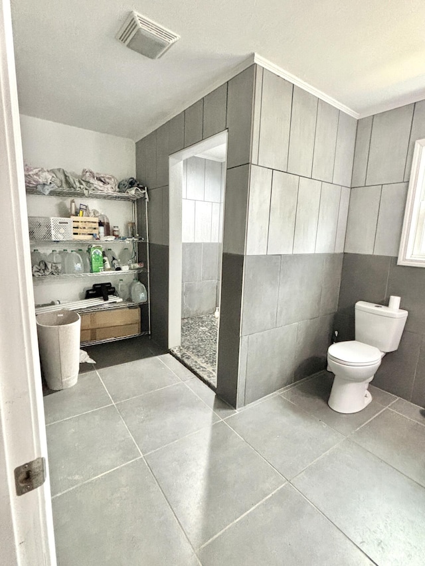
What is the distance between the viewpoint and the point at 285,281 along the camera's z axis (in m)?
2.07

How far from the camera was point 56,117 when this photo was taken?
258 cm

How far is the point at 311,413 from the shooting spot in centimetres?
201

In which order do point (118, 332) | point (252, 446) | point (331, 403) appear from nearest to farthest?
point (252, 446) < point (331, 403) < point (118, 332)

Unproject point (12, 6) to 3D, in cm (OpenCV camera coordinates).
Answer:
(-95, -132, 131)

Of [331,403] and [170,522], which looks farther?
[331,403]

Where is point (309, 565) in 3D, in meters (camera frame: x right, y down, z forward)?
(0.39, 1.13, 1.10)

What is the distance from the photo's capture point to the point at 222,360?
6.84 ft

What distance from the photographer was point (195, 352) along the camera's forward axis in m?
2.89

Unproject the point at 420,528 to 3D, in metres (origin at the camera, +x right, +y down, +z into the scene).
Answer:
(0.95, 1.12, 1.25)

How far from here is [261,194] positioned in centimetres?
179

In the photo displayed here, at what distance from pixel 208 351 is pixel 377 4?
2700 millimetres

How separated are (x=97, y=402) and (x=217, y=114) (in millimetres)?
2257

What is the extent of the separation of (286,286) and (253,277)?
370mm

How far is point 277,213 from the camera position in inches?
74.7

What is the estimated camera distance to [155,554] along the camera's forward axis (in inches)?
43.9

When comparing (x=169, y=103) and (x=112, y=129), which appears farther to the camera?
(x=112, y=129)

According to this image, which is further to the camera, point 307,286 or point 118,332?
point 118,332

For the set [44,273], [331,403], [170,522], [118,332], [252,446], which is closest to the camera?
[170,522]

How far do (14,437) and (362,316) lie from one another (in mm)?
2371

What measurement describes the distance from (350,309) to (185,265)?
210 centimetres

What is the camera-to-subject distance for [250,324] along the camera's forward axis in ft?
6.36

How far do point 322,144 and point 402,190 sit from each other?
715 millimetres
